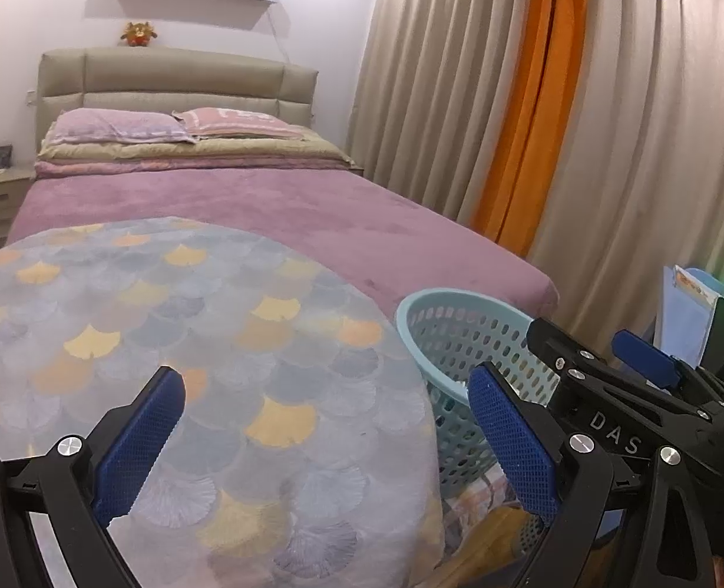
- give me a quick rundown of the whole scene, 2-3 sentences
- A bedroom with a padded-headboard bed, a pink cover and two pillows, next to long beige curtains with an orange strip. In front is a rounded surface covered in a scale-patterned cloth, with a perforated basket beside it. Black gripper parts with blue pads show along the bottom and right edges.
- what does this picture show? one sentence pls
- A gripper's view of a bedroom, with a patterned-cloth-covered surface up front and a made bed behind it.
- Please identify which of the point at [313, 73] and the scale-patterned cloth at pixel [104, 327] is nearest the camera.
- the scale-patterned cloth at pixel [104, 327]
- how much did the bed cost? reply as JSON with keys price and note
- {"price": null, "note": "can't tell the bed's price from a photo"}
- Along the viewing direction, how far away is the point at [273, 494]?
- 21.0 centimeters
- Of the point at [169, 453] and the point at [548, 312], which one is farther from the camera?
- the point at [548, 312]
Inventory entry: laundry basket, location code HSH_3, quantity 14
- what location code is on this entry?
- The location code is HSH_3.
